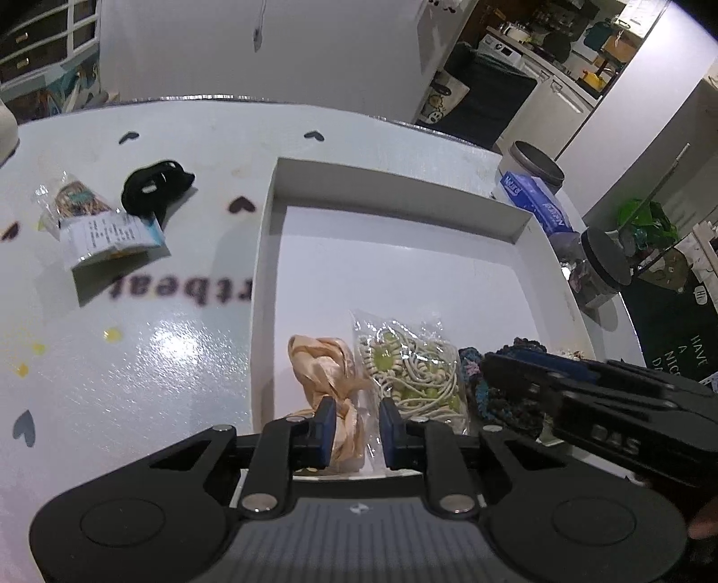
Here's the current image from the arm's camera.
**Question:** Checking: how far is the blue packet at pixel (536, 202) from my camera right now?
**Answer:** I'd say 386 millimeters.

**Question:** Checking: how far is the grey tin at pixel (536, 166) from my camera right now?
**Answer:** I'd say 437 millimeters.

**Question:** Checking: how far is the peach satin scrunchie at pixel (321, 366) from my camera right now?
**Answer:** I'd say 220 millimeters.

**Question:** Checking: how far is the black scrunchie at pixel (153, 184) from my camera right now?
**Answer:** I'd say 252 millimeters.

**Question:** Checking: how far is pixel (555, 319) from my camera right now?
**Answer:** I'd say 338 millimeters.

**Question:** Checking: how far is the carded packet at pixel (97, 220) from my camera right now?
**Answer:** I'd say 225 millimeters.

